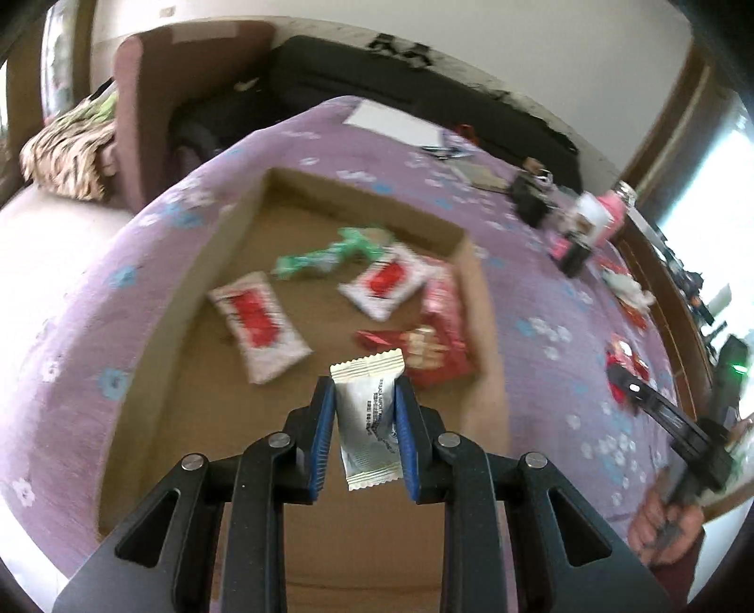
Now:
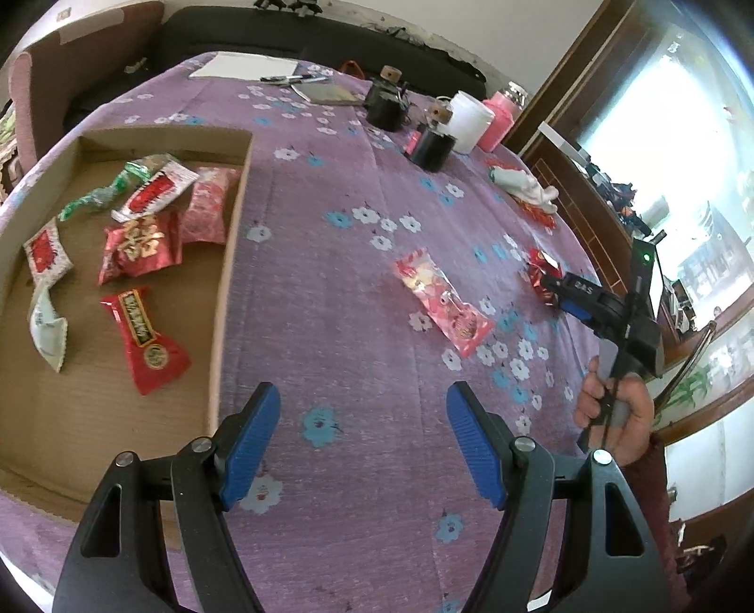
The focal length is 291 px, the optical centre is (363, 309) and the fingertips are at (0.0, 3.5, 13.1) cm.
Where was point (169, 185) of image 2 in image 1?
[407, 273]
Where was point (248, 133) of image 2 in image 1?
[460, 227]
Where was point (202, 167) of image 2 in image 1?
[422, 255]
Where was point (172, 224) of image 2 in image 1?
[447, 334]
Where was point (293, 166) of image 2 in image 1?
[484, 266]
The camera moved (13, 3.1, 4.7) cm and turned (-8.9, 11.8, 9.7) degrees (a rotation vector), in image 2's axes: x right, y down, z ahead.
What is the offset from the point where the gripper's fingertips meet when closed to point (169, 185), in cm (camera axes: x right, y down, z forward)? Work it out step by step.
Match in image 1: (407, 273)
Lens distortion: too large to triangulate
Estimated depth ≈ 17.6 cm
Right of the camera ≈ -15.2 cm
Down from the camera ≈ -9.8 cm
From the fingertips = (right, down, depth) - fingertips = (-15.2, -9.8, 17.6) - (0.0, 3.5, 13.1) = (-15.2, -13.3, 4.5) cm
Between the fingers? no
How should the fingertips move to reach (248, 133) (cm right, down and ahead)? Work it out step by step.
Match in image 1: (460, 227)
Lens distortion: too large to triangulate
Estimated depth ≈ 21.4 cm
Right of the camera ≈ -10.4 cm
Down from the camera ≈ -16.0 cm
From the fingertips = (right, down, depth) - fingertips = (-10.4, -16.0, 21.4) - (0.0, 3.5, 13.1) = (-10.4, -19.5, 8.3) cm
Between the fingers? no
